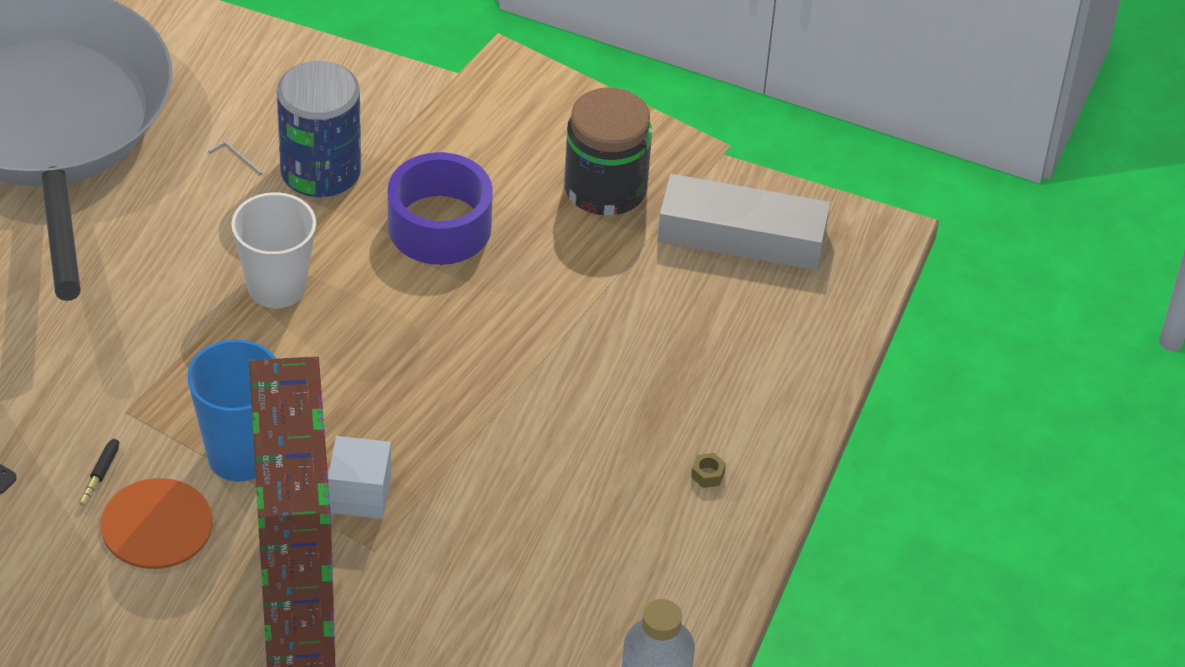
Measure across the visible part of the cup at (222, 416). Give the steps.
Actual span ≈ 11.4 cm
Edge pixels: (213, 469), (236, 339)
Span in pixels = √((236 - 213)² + (469 - 339)²) = 132 px
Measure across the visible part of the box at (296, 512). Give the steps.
Actual span ≈ 5.3 cm
Edge pixels: (258, 515), (330, 511)
Span in pixels = √((330 - 258)² + (515 - 511)²) = 72 px
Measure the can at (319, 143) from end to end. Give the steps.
Actual span ≈ 12.6 cm
Edge pixels: (317, 61), (321, 197)
Span in pixels = √((321 - 317)² + (197 - 61)²) = 136 px
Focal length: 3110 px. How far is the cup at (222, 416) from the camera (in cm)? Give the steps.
Depth = focal length · actual span / span in pixels = 3110 · 11.4 / 132 = 268.6 cm
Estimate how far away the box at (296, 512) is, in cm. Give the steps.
Depth = focal length · actual span / span in pixels = 3110 · 5.3 / 72 = 228.9 cm
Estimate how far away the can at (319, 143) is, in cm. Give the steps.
Depth = focal length · actual span / span in pixels = 3110 · 12.6 / 136 = 288.1 cm
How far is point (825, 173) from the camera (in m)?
3.83
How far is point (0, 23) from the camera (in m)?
2.94
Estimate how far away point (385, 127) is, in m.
2.91
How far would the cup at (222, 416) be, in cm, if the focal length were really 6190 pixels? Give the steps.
Depth = focal length · actual span / span in pixels = 6190 · 11.4 / 132 = 534.6 cm
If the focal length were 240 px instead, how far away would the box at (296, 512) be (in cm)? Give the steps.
Depth = focal length · actual span / span in pixels = 240 · 5.3 / 72 = 17.7 cm
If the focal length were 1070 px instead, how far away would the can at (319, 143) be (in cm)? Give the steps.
Depth = focal length · actual span / span in pixels = 1070 · 12.6 / 136 = 99.1 cm
